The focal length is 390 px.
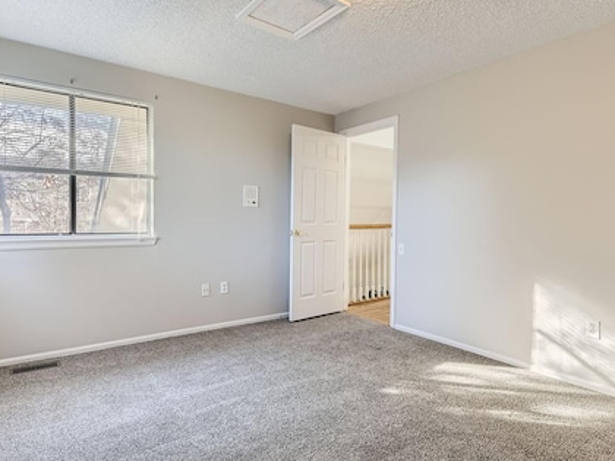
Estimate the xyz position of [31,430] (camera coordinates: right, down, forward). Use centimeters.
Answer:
(-147, 106, 208)

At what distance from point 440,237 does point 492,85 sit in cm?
137

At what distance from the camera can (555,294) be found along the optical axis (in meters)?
2.80

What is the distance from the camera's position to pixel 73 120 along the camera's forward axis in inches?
125

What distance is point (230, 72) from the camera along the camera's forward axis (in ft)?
11.3

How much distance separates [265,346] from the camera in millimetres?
3446

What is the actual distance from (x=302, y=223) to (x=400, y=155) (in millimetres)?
1270

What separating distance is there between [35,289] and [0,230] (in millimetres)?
509

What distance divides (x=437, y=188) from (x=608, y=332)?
1.69 m

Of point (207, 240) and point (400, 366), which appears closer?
point (400, 366)

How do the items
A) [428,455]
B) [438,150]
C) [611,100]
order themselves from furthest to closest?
[438,150] > [611,100] > [428,455]

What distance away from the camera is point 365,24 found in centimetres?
254

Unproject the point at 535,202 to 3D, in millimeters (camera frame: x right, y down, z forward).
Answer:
(1731, -213, 2914)

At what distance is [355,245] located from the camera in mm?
5390

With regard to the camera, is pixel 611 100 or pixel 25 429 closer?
pixel 25 429

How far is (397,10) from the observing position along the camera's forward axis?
2.37m

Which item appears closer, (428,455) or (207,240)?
(428,455)

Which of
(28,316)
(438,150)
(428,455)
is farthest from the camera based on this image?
(438,150)

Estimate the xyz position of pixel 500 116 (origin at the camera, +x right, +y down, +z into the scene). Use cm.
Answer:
(157, -93, 311)

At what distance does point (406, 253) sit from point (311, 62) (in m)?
2.04

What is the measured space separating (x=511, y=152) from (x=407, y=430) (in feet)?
7.32

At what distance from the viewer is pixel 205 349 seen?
3.36 meters

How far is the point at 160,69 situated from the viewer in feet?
11.2
